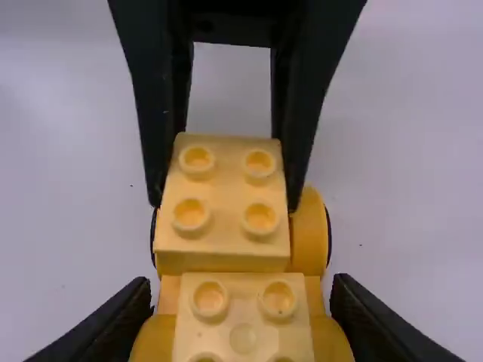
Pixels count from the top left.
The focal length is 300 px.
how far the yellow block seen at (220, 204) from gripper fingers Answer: My estimate: 3.5 centimeters.
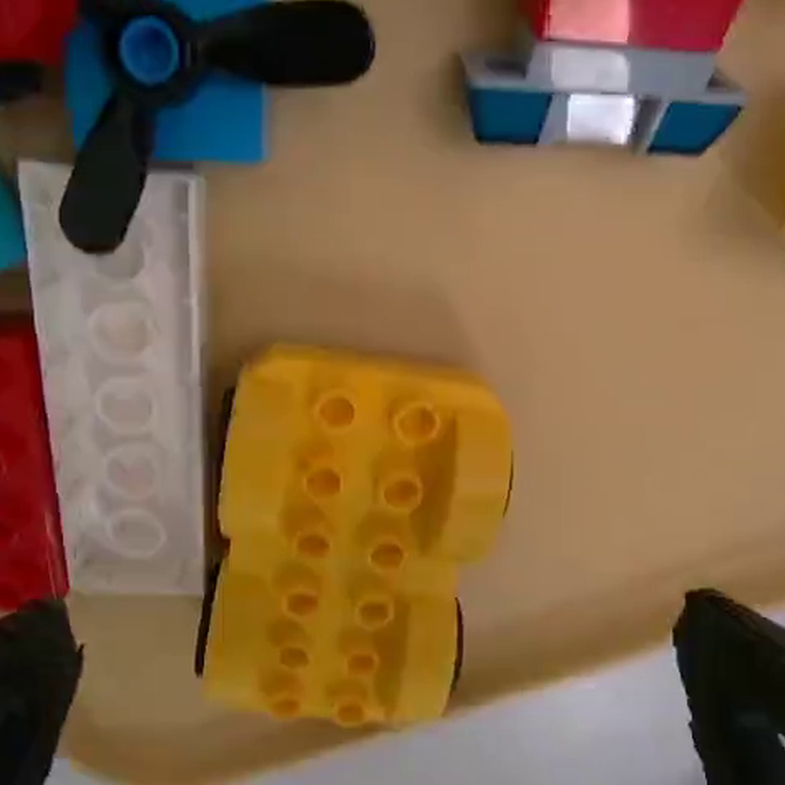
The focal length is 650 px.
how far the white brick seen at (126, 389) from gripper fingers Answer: My estimate: 7.6 centimeters.
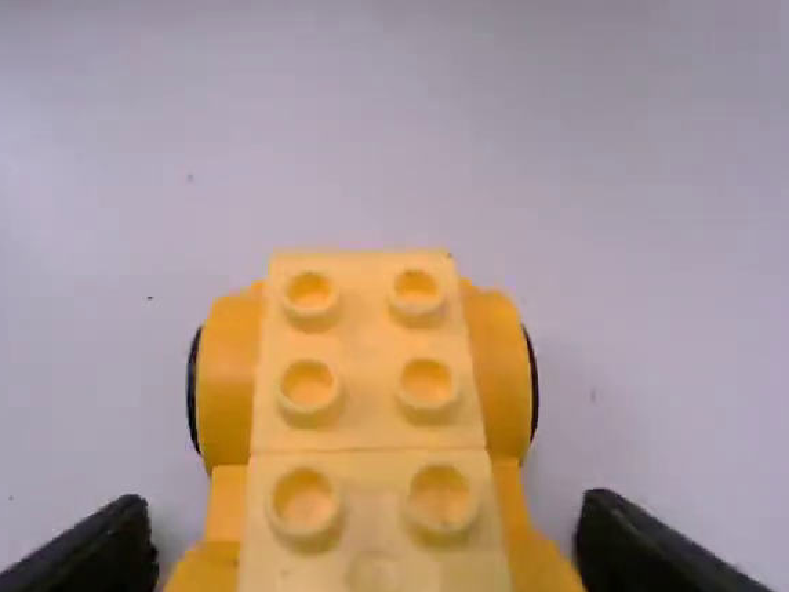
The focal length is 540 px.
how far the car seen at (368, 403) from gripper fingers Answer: My estimate: 3.1 centimeters.
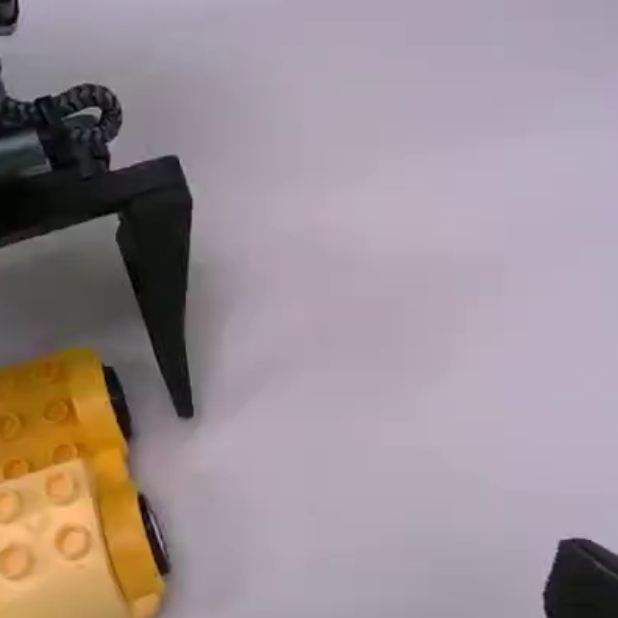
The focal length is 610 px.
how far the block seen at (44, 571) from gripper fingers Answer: My estimate: 9.6 centimeters.
